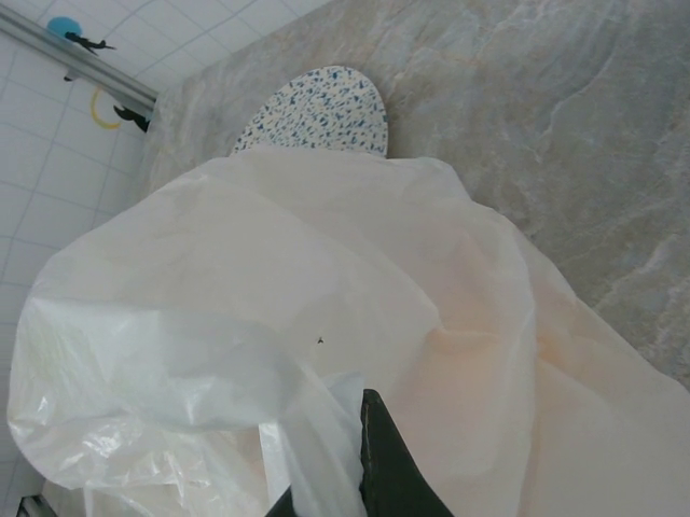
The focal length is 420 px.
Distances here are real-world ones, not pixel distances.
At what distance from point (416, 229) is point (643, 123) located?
148 mm

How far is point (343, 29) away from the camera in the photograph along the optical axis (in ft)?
1.530

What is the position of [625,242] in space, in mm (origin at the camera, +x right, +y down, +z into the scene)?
(158, -9, 238)

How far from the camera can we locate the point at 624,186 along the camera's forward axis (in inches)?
9.68

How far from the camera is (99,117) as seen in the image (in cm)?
77.0

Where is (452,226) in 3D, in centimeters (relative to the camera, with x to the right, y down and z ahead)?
(6.8, -2.1, 27.9)

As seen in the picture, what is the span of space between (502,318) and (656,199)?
0.107 metres

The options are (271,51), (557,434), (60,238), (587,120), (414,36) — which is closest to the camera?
(557,434)

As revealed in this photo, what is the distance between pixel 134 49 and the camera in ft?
2.283

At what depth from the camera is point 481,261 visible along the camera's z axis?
26.7 centimetres

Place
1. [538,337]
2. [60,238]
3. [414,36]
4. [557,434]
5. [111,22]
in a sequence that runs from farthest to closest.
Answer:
1. [60,238]
2. [111,22]
3. [414,36]
4. [538,337]
5. [557,434]

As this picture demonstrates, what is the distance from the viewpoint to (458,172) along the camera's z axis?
321mm

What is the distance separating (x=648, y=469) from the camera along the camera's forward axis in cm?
20.4

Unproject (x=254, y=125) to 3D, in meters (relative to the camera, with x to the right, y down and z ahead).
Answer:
(-0.114, -0.162, 0.511)

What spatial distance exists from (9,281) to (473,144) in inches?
29.00

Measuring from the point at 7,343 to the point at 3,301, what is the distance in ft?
0.222

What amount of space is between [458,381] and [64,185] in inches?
30.09

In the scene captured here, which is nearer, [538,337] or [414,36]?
[538,337]

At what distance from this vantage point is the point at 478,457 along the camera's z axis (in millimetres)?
232

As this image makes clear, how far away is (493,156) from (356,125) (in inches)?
5.76

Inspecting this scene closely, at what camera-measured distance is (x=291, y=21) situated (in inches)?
22.00

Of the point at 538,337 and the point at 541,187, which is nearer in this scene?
the point at 538,337

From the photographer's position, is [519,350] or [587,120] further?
[587,120]
